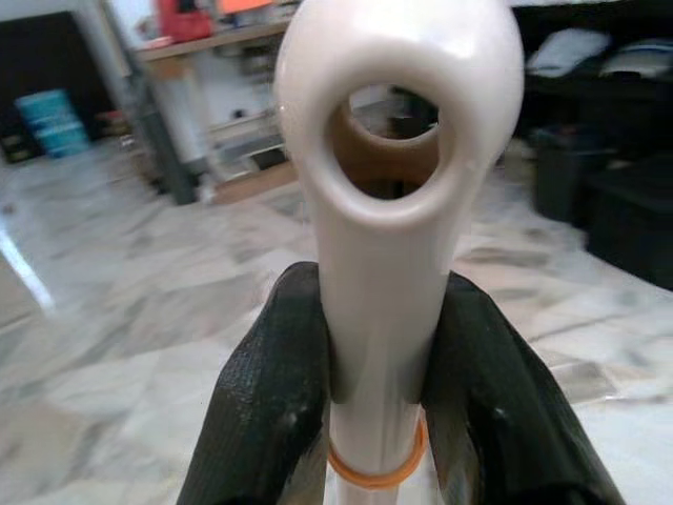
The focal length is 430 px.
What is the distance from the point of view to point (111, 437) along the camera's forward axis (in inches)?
40.10

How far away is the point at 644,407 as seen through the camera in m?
0.904

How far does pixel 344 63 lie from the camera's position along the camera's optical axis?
0.242ft

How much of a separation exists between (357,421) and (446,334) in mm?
28

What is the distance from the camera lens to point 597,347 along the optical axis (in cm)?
103.2

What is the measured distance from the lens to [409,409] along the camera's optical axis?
87 mm

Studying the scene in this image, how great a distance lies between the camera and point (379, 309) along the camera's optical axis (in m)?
0.066

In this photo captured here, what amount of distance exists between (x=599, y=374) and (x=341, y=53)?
1.123 m

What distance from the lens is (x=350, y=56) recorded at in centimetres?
7.3

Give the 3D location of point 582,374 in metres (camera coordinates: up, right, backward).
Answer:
(-0.283, 0.554, -0.980)

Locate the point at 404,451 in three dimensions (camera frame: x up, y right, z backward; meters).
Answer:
(-0.047, 0.015, -0.100)

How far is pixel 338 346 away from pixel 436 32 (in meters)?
0.054

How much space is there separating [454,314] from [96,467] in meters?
1.157

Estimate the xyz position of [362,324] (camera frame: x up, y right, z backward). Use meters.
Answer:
(-0.012, 0.003, -0.068)

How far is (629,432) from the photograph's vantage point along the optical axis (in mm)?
869

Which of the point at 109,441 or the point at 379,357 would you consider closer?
the point at 379,357

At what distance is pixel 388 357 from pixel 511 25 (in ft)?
0.214

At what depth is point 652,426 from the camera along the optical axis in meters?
0.872
